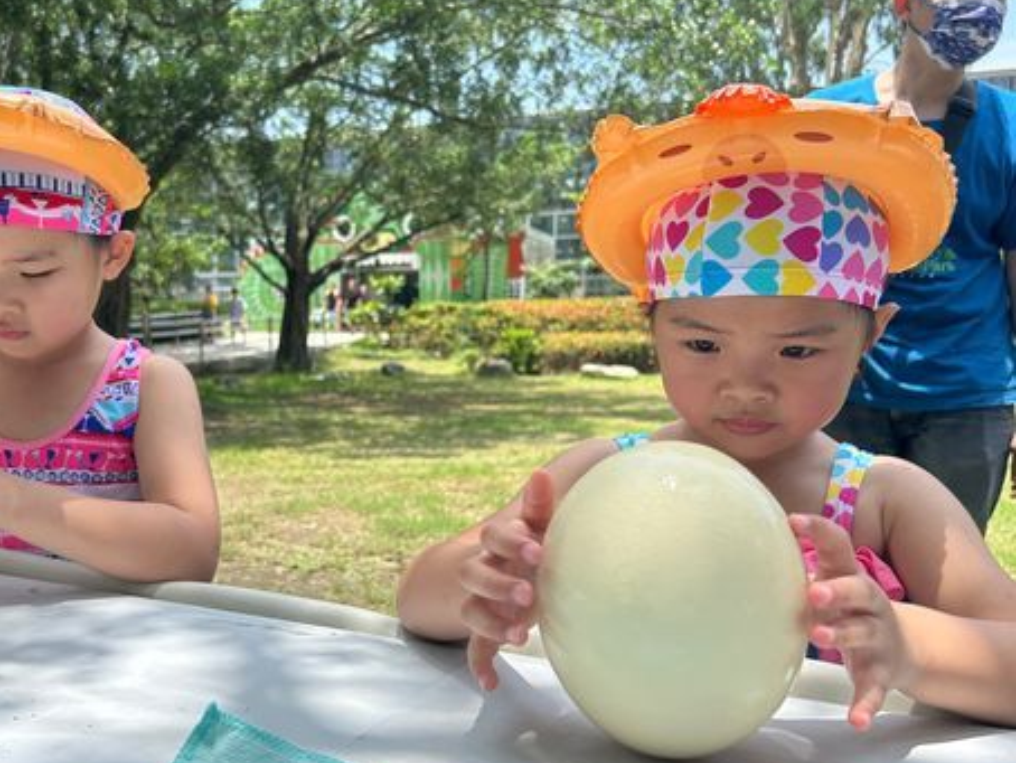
1. Report the depth value at the blue face mask at x=963, y=30. Answer in a sentence.
Judging by eye, the blue face mask at x=963, y=30 is 8.9 feet from the camera.
2. Give me the depth of the spot at pixel x=925, y=359. Use a full sentence.
The distance from the camera to the spot at pixel x=925, y=359 comes out to 9.2 feet.
3. is the spot at pixel x=800, y=206 behind the spot at pixel x=27, y=278 depth-wise
no
4. Tell me the distance between the spot at pixel x=800, y=206 and the blue face mask at x=963, y=30. Answer in a sentence.
From the spot at pixel x=800, y=206 to the blue face mask at x=963, y=30 it is 3.9 feet.
5. how far away is the spot at pixel x=607, y=531 from the camera in this shot
Answer in a sentence.
The spot at pixel x=607, y=531 appears at a camera distance of 5.0 feet.
6. what is distance between the spot at pixel x=27, y=278 and the spot at pixel x=925, y=359
Answer in a sentence.
Measured point to point, the spot at pixel x=27, y=278 and the spot at pixel x=925, y=359 are 4.9 feet apart.
